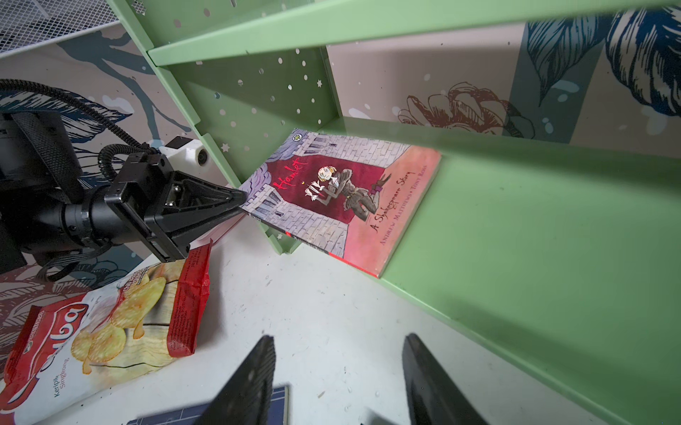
### What's the camera's distance to the surface at (x=459, y=274) (cm)?
15.9 centimeters

### Tell me the distance between the red crisp bag at pixel (x=110, y=331) and the green shelf at pixel (x=516, y=239). Use cm.
44.3 centimeters

### Tell me whether the green shelf at pixel (x=516, y=239) is closer to the camera than the pink-and-red illustrated book at pixel (x=342, y=199). True or false?
true

### What's the depth of the surface at (x=560, y=206) in this frame (cm)?
17.4 centimeters

### Nearer to camera: the red crisp bag at pixel (x=110, y=331), or the surface at (x=126, y=73)?
the red crisp bag at pixel (x=110, y=331)

### Of the surface at (x=182, y=159) and the surface at (x=479, y=115), which sits deeper in the scene?
the surface at (x=479, y=115)

